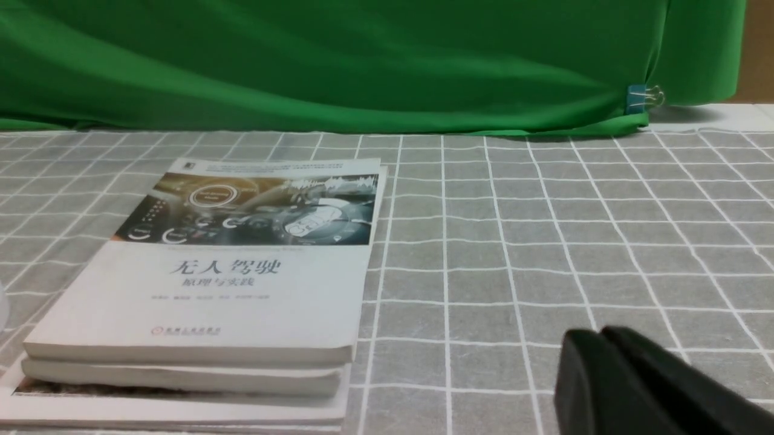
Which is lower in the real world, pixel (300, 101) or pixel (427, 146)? pixel (427, 146)
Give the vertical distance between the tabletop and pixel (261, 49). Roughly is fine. 9 cm
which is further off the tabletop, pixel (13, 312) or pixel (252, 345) pixel (252, 345)
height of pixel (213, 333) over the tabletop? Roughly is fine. 2 cm
